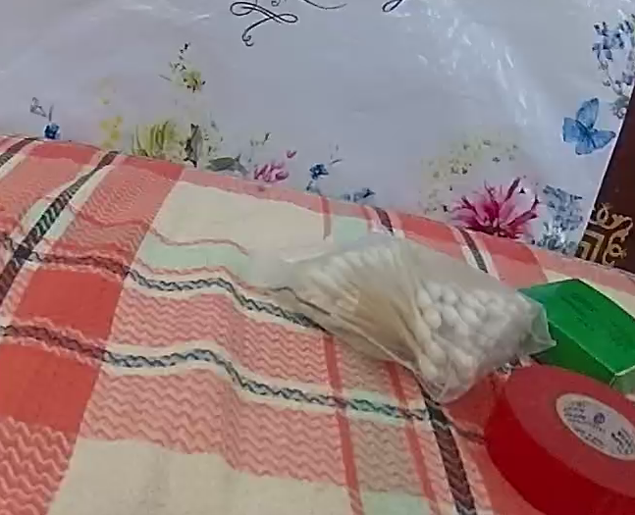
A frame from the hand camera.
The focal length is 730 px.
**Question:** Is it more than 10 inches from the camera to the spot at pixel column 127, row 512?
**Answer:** No.

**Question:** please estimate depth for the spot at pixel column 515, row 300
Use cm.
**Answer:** 25.8 centimetres.

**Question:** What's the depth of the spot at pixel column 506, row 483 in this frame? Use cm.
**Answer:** 20.1 centimetres.

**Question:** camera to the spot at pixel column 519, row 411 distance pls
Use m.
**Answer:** 0.211 metres.

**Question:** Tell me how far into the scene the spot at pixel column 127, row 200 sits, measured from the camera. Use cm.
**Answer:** 30.4 centimetres.

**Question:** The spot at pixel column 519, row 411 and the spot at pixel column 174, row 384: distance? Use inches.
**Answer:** 4.0 inches.

